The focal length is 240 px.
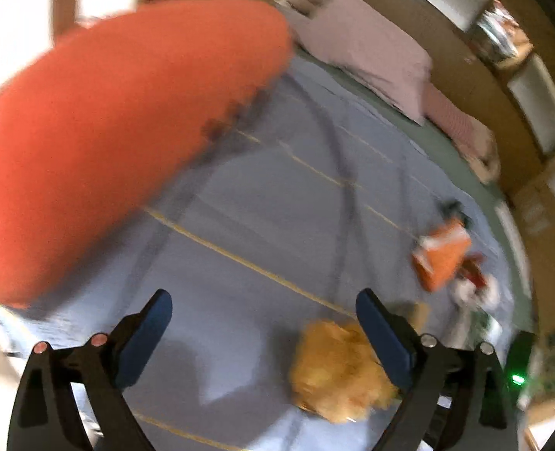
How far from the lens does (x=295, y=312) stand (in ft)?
0.633

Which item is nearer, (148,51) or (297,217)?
(148,51)

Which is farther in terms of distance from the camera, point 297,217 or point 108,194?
point 297,217

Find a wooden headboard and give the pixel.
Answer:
[496, 106]

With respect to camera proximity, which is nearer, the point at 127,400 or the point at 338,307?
the point at 127,400

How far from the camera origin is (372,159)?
1.192 feet

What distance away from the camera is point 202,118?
158 millimetres

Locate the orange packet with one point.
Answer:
(442,252)

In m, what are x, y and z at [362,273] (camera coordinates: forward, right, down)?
(0.241, 0.092, 0.051)

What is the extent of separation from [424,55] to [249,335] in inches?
42.49

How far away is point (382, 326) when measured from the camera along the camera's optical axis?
0.271 ft

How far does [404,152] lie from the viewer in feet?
1.445

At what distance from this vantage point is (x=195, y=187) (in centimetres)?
20.4

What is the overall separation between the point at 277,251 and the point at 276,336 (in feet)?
0.247

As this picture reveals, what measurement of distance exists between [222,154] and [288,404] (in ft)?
0.794

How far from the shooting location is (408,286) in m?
0.264

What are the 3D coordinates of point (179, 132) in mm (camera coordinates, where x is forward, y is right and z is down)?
(143, -66, -64)

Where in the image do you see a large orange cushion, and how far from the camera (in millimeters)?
(99, 133), 86 millimeters

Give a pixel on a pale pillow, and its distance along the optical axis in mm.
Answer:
[372, 56], 538 mm

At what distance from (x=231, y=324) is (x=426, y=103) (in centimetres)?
100.9

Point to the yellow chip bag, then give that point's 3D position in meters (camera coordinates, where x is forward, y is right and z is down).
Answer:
(338, 376), at (0.137, 0.044, 0.104)

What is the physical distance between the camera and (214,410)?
130mm
